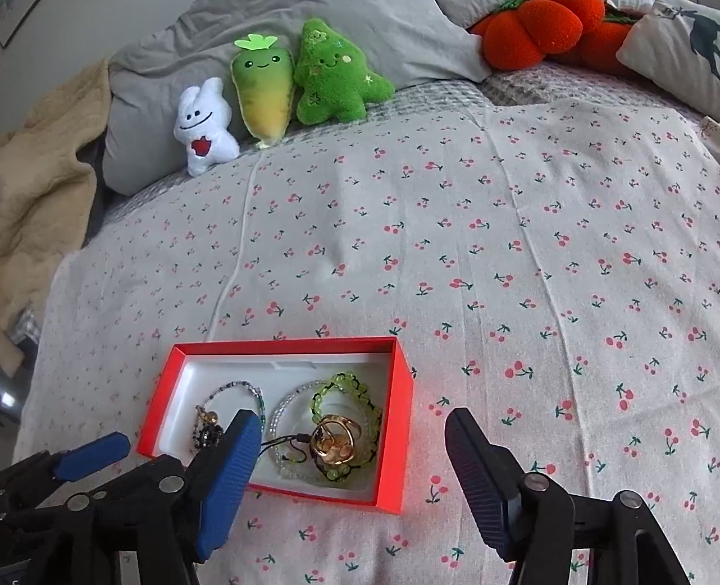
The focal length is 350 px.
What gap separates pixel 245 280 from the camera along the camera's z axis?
340 mm

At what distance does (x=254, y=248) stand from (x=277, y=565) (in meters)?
0.31

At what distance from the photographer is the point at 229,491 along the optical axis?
0.251 feet

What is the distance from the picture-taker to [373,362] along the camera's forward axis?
19.8 cm

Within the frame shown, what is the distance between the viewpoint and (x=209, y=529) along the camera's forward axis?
0.197ft

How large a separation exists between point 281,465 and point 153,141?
2.393ft

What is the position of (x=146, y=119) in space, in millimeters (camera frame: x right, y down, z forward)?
(-457, -392, 582)

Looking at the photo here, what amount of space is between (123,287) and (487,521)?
0.53 m

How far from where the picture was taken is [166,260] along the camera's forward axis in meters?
0.41

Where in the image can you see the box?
(402,420)

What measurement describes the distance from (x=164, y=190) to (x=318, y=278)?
1.667ft

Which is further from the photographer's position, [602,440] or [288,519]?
[288,519]

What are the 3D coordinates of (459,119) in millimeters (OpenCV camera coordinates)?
(123, -218, 381)

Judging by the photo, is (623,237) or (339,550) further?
(623,237)

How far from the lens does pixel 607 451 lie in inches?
5.92

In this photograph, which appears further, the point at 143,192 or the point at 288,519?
the point at 143,192

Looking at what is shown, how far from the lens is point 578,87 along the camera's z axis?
0.42m

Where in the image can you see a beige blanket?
(32,211)

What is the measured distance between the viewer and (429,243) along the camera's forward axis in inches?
11.99
